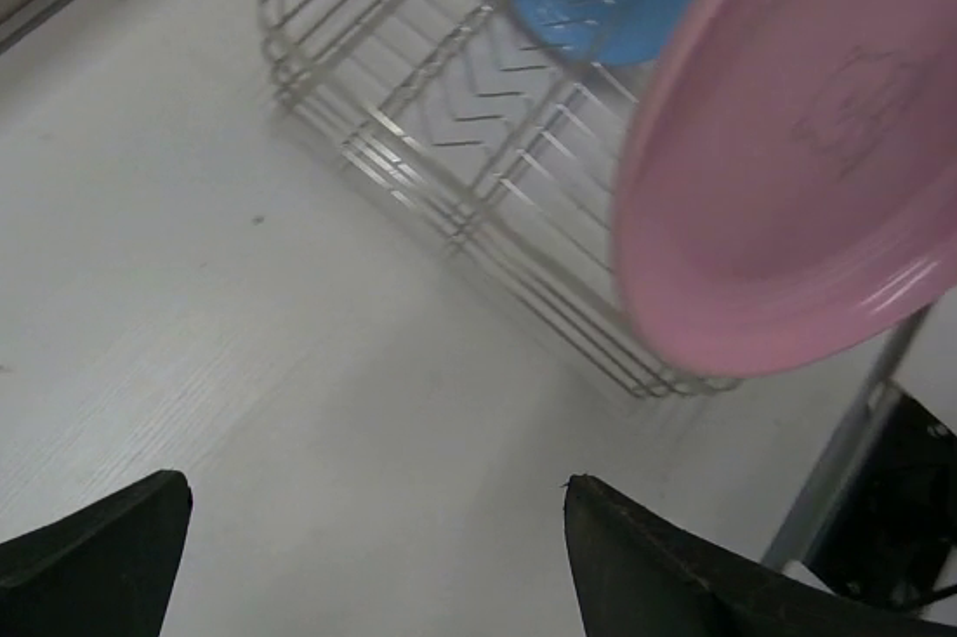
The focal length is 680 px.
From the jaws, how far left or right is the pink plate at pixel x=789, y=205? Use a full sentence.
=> The lateral offset of the pink plate from the gripper fingertips is 0.148 m to the right.
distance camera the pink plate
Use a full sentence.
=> The estimated depth of the pink plate from the camera is 0.246 m.
